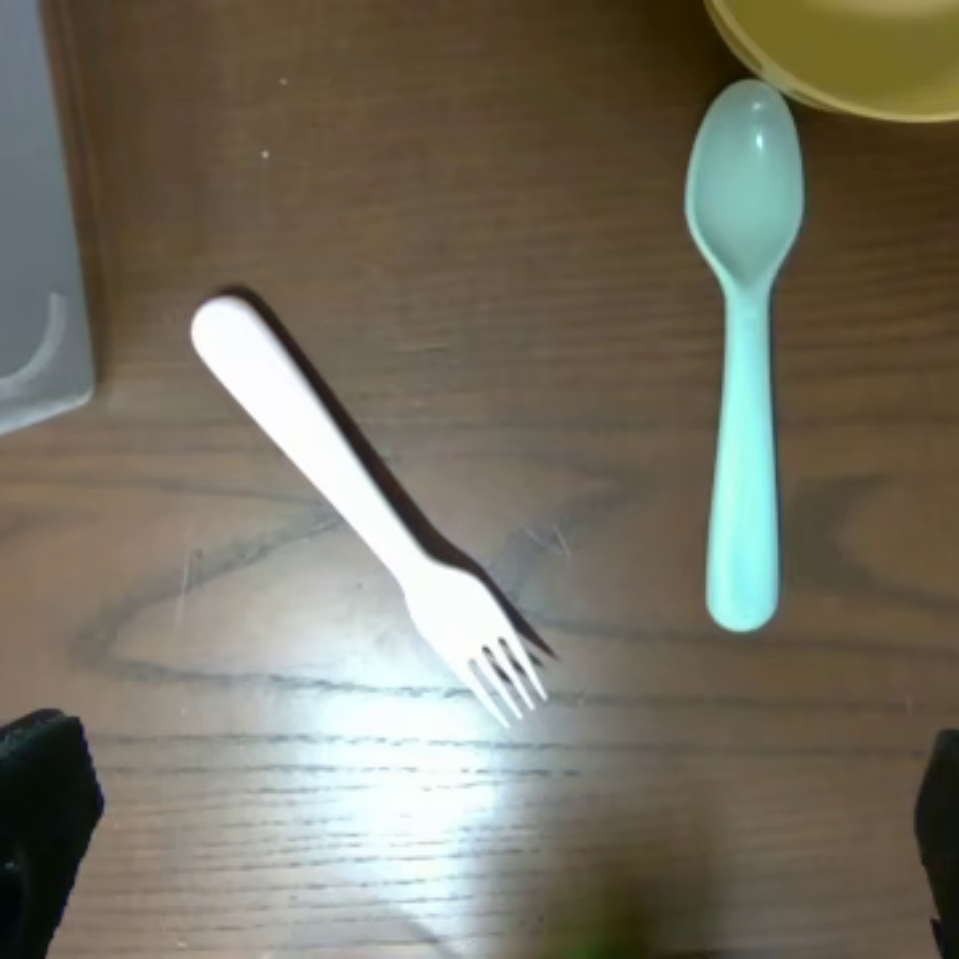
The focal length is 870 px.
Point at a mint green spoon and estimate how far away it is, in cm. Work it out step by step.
Pixel: (747, 158)
Opposite edges: (744, 81), (744, 630)
Span in the image = 630 - 81 = 549 px
Physical span ≈ 16.1 cm
Depth = focal length × physical span / span in the image = 870 × 16.1 / 549 = 25.5 cm
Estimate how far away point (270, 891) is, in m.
0.30
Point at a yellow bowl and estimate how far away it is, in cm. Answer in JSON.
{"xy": [917, 62], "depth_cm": 23.2}
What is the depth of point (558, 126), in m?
0.25
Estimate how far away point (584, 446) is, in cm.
26.8
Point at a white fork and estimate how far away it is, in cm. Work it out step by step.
Pixel: (456, 611)
Opposite edges: (200, 307), (533, 706)
Span in the image = √((533 - 200)² + (706 - 307)²) = 520 px
Physical span ≈ 16.4 cm
Depth = focal length × physical span / span in the image = 870 × 16.4 / 520 = 27.4 cm
